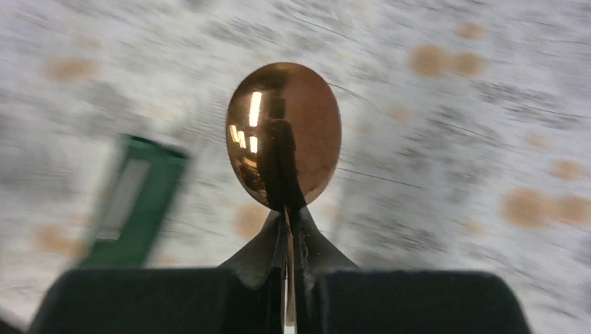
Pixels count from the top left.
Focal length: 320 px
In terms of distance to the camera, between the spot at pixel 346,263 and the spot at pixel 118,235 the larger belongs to the spot at pixel 118,235.
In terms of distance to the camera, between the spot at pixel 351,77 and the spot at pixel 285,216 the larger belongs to the spot at pixel 351,77.
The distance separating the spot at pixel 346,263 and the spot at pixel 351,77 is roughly 12.4 inches.
